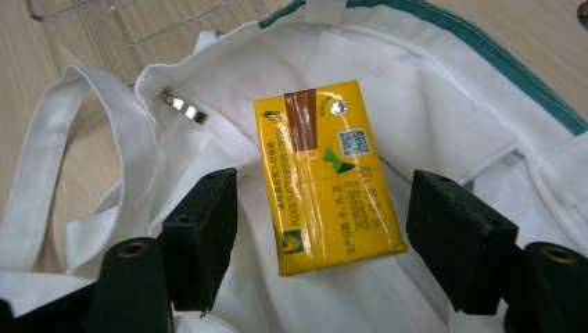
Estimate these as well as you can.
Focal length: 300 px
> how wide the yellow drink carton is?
I'd put it at 4.1 cm.
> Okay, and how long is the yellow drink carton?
I make the yellow drink carton about 6.5 cm.
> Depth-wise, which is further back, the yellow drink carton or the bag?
The bag, it's more distant.
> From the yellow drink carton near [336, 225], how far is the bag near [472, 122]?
Roughly 10.8 cm in a straight line.
